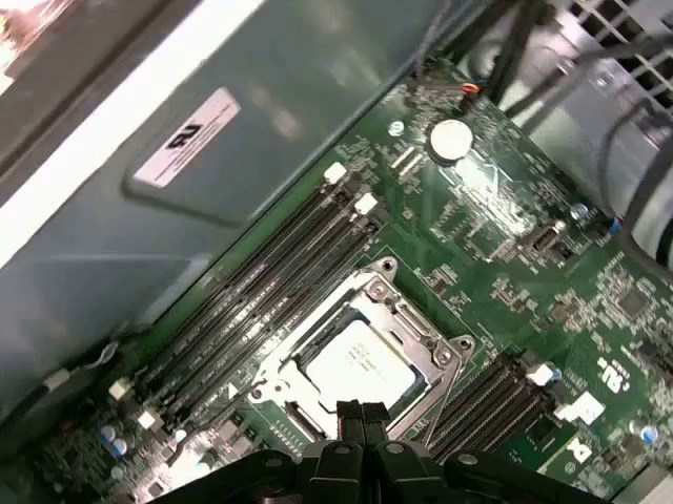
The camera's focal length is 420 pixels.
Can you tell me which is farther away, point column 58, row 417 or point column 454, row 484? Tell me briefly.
Point column 58, row 417 is the more distant one.
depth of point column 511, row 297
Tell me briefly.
Maybe 20.9 centimeters.
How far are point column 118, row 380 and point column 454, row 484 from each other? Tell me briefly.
approx 16.4 centimeters
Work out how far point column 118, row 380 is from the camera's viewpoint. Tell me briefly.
It's about 19.8 centimeters away.
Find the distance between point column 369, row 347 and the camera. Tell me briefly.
Estimated at 20.3 centimeters.
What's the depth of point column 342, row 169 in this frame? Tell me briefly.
The camera is 19.4 centimeters from point column 342, row 169.
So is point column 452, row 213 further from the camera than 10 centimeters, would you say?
yes
